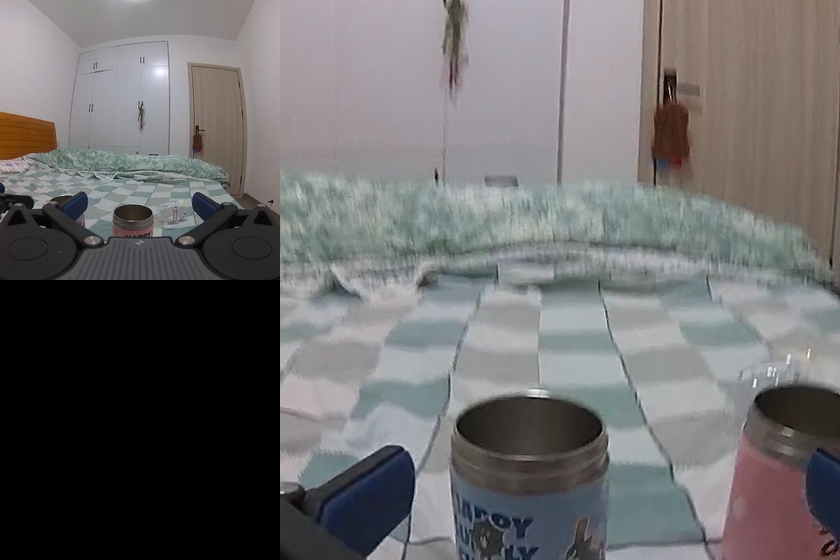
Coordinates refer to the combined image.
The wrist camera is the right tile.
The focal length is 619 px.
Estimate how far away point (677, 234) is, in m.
1.177
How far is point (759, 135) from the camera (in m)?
2.367
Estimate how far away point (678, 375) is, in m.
0.689
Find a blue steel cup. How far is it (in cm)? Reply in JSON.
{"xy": [530, 508], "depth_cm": 26.4}
